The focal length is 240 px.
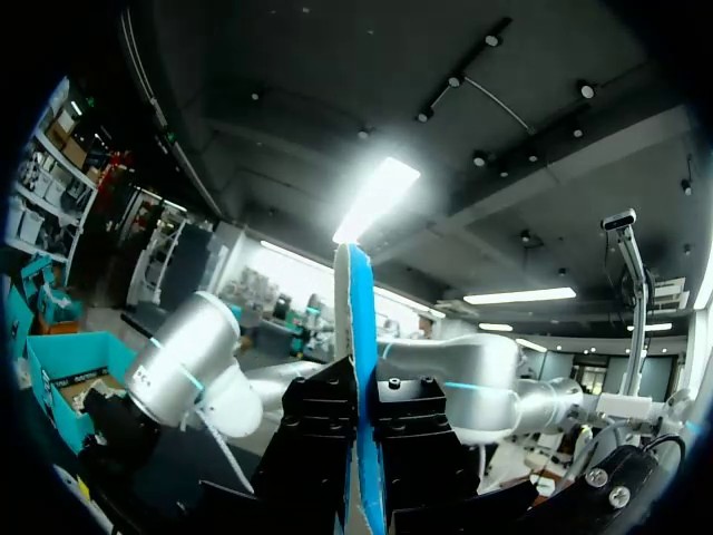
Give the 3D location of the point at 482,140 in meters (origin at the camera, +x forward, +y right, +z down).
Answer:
(1.724, 1.111, -1.230)

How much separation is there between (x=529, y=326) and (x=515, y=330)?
41.6cm

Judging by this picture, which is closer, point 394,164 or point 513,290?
point 394,164

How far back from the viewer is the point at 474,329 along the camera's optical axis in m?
4.971

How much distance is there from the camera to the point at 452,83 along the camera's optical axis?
1293 mm

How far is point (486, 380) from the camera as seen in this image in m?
0.297

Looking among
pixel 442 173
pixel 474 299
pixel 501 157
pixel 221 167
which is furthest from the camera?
pixel 474 299

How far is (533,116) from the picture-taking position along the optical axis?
1.213m

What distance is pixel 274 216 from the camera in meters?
4.612

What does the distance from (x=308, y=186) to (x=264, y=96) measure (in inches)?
62.73

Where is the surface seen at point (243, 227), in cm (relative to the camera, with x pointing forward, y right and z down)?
(452.3, -255.5, -98.3)

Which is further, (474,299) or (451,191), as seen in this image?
(474,299)

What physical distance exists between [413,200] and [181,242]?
266.1 cm

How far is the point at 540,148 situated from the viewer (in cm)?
132.9

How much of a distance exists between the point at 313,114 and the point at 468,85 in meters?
1.589

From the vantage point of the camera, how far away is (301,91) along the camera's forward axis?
1.793m

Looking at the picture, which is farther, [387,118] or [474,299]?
[474,299]

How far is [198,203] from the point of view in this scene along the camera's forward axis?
4.120 meters

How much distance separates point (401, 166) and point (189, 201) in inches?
187.23

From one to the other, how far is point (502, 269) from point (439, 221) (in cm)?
158.4

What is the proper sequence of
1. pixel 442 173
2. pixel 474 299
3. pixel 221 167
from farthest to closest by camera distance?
pixel 474 299, pixel 221 167, pixel 442 173

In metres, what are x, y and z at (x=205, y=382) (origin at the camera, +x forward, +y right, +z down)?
(0.211, -0.186, 0.129)

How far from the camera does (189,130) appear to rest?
217.9 centimetres
